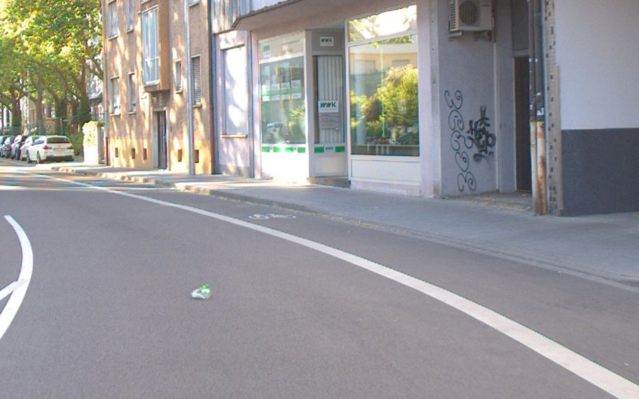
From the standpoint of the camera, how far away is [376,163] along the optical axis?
2231 cm

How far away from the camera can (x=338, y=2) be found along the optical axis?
2356cm

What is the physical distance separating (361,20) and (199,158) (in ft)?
39.5

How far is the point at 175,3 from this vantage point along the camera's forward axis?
117 ft

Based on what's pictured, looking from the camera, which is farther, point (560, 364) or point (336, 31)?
point (336, 31)

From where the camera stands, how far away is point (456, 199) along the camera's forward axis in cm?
1819

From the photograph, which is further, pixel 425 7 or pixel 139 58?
pixel 139 58

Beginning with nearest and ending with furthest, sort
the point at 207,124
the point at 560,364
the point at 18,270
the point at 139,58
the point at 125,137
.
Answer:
the point at 560,364 < the point at 18,270 < the point at 207,124 < the point at 139,58 < the point at 125,137

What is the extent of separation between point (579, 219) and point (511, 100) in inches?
211

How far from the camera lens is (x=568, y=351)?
24.5 feet

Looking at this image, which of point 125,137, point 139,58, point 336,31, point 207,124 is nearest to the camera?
point 336,31

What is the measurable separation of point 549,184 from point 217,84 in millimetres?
16821

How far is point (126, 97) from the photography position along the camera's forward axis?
42.8 metres

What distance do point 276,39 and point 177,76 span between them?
9365 millimetres

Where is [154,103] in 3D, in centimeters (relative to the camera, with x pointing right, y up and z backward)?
(-583, 323, -3885)

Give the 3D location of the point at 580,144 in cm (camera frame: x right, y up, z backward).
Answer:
(383, 77, -1646)

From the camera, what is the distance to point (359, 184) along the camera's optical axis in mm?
22633

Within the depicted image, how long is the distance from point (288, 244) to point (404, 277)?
3.06 metres

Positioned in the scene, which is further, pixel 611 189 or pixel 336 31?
pixel 336 31

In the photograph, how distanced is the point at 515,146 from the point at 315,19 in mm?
6667

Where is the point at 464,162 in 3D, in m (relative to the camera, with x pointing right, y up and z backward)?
(2.57, 0.63, -19.78)

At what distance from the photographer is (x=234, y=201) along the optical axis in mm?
21096

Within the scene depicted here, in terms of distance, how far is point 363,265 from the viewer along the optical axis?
457 inches
